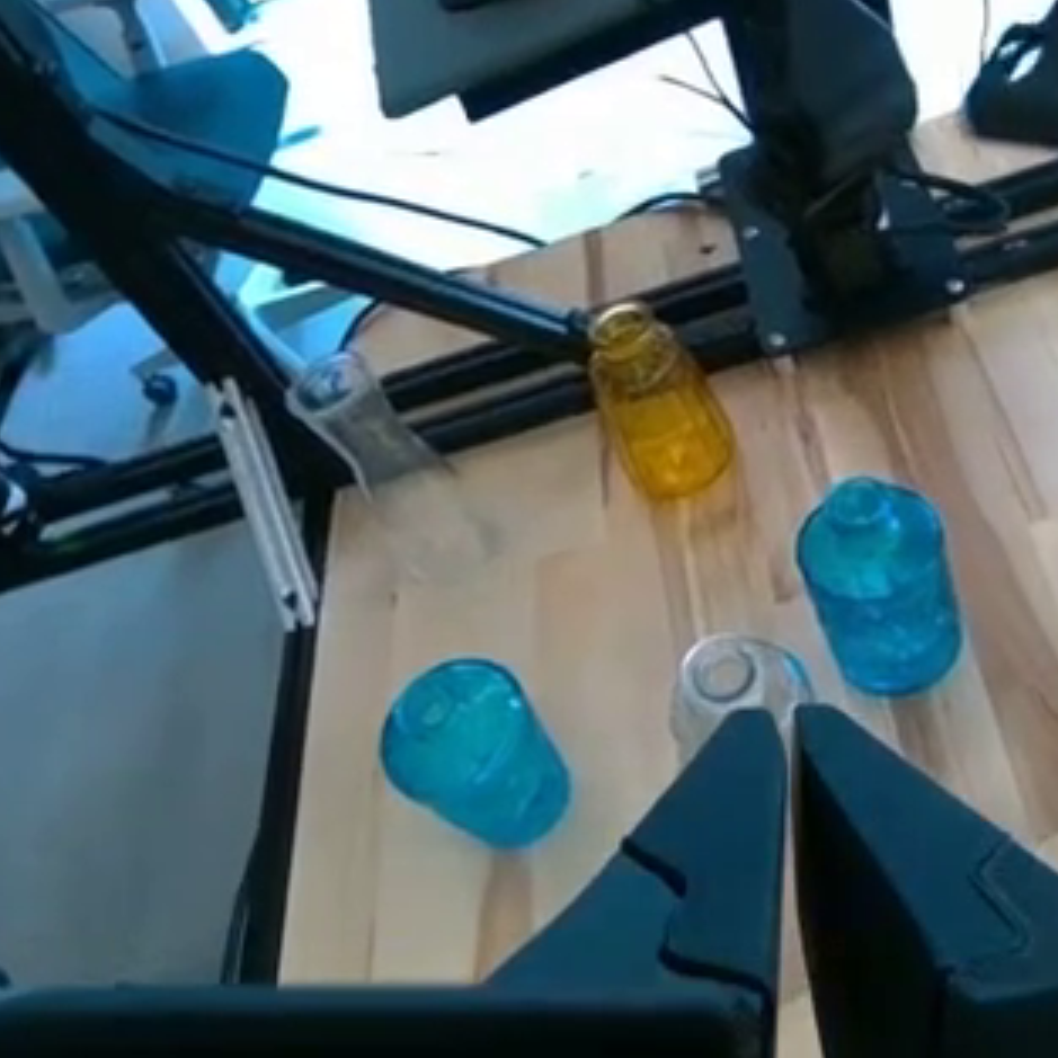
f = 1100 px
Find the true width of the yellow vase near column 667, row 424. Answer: 5.6 cm
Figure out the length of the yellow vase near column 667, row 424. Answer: 11.4 cm
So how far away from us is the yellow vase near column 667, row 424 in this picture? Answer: 59.5 cm
